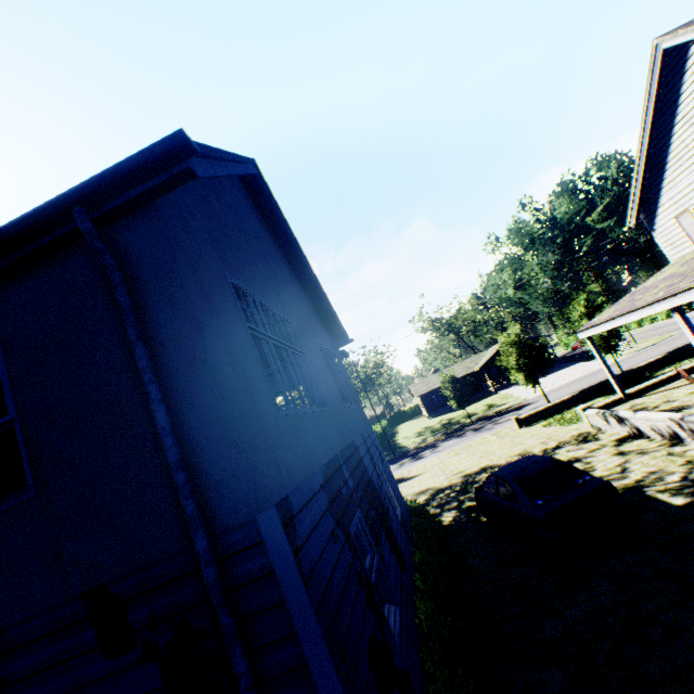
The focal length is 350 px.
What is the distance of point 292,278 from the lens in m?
10.6

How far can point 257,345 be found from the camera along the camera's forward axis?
12.9 meters

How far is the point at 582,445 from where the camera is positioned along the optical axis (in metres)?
13.4

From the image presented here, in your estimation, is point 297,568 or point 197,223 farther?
point 197,223

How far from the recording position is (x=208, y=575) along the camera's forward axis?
9.20ft

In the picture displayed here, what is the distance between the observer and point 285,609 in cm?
280

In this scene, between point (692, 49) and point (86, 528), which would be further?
point (692, 49)

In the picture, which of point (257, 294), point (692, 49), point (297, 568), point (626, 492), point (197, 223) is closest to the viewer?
point (297, 568)

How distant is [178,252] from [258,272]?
121 inches

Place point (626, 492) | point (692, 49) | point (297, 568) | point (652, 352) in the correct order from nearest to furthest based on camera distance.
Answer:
point (297, 568)
point (626, 492)
point (692, 49)
point (652, 352)

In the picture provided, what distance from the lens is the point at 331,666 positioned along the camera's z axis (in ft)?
9.02

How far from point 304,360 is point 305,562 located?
439 centimetres

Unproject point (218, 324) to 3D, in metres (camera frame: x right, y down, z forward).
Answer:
(-1.37, -0.24, 3.70)

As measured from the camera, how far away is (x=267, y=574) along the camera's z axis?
2865 mm

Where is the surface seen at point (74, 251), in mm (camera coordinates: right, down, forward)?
(-2874, -1011, 3656)

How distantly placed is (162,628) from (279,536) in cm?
128

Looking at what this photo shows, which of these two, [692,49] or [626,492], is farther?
[692,49]

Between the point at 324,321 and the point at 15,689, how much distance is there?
10.9 metres

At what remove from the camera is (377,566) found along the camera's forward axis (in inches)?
217

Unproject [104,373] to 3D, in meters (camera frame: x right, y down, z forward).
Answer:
(-2.36, 0.26, 3.38)

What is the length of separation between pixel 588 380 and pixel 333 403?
33905 millimetres

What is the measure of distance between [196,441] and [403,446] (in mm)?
43308

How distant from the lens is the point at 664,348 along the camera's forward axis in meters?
31.2
